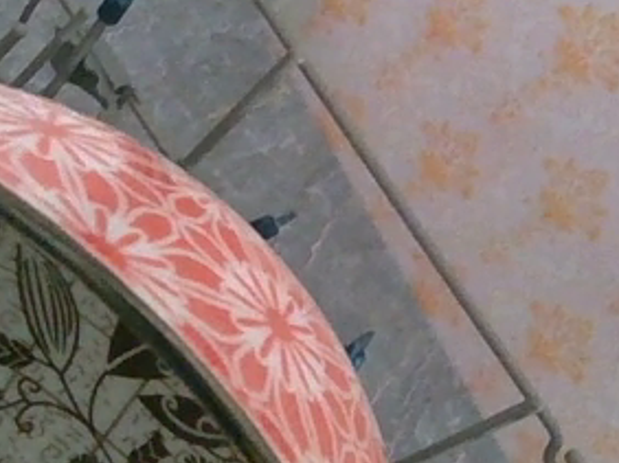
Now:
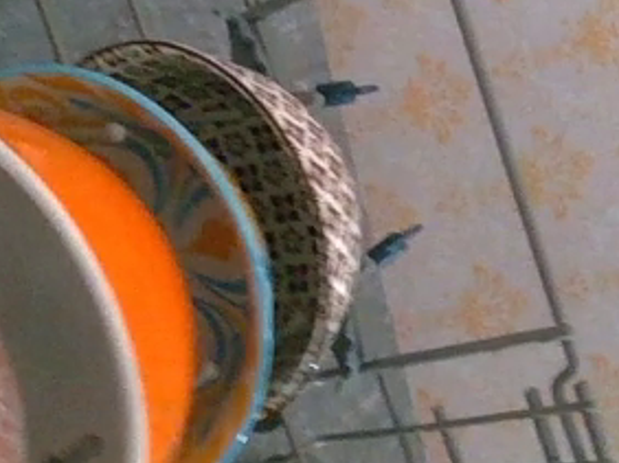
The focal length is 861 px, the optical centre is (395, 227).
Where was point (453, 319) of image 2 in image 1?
[527, 359]
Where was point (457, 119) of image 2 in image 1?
[474, 172]
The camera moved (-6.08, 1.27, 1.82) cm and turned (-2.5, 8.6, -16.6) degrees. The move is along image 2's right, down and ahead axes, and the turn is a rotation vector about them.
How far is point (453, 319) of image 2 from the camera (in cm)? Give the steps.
Match in image 1: (527, 359)
Lens distortion: small
Corrected for the turn = (527, 359) rotated by (2.5, -8.6, 16.6) degrees = (361, 334)
Disparity in x = 361 - 453 = -92 px
Pixels from centre = 361 - 395 = -34 px
Depth = (focal length * move right - pixels from centre * move ahead) / disparity = (861 * (-6.08) - (-34) * 1.82) / (-92) = (-5234.88 - (-61.88)) / (-92) = -5173 / (-92) = 56.2 cm
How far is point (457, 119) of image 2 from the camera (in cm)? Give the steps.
Match in image 1: (474, 172)
Lens distortion: small
Corrected for the turn = (474, 172) rotated by (2.5, -8.6, 16.6) degrees = (364, 141)
Disparity in x = 364 - 457 = -93 px
Pixels from centre = 364 - 395 = -31 px
Depth = (focal length * move right - pixels from centre * move ahead) / disparity = (861 * (-6.08) - (-31) * 1.82) / (-93) = (-5234.88 - (-56.42)) / (-93) = -5178.46 / (-93) = 55.7 cm
